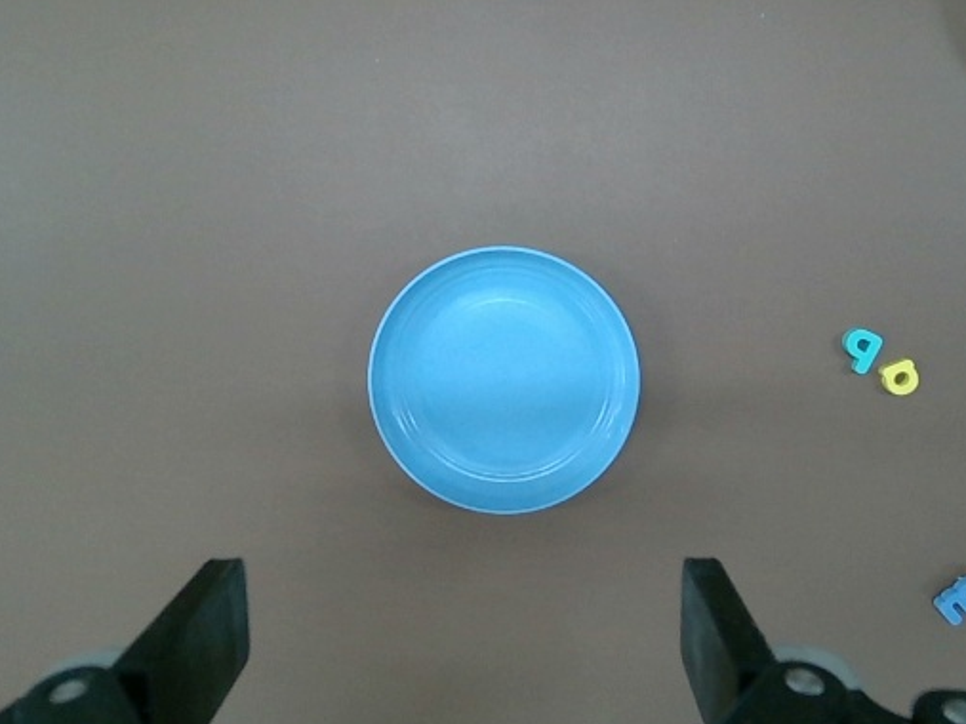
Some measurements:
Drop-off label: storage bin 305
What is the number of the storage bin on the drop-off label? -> The storage bin number is 305.
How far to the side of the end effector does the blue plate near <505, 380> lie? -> 0.4 centimeters right to line up with the blue plate near <505, 380>.
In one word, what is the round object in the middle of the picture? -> Plate
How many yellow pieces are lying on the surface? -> There is one yellow piece.
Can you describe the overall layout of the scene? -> A mostly bare brownish-grey surface has a round blue item at its centre and some small colourful pieces towards the right. Dark parts of a gripper reach in along the bottom edge.
